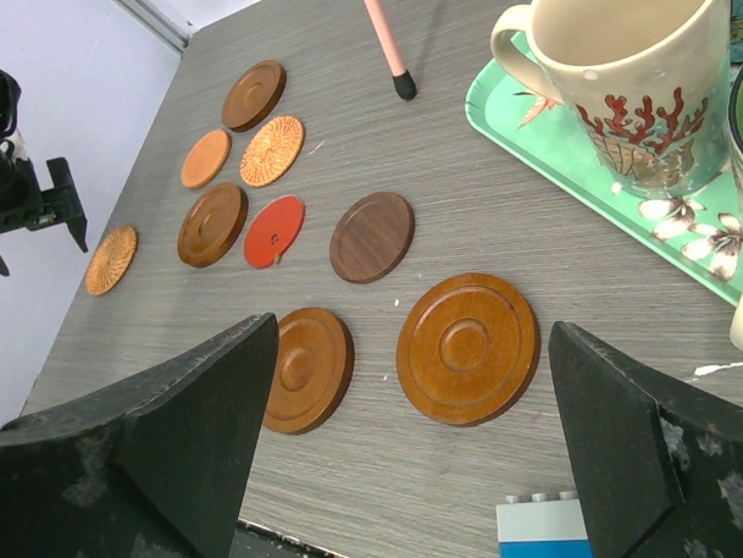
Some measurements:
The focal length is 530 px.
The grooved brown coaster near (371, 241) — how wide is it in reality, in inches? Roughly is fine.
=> 4 in
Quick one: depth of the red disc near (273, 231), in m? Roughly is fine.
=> 0.56 m
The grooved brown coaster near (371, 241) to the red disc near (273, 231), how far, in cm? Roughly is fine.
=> 14 cm
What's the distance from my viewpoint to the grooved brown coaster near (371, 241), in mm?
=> 469 mm
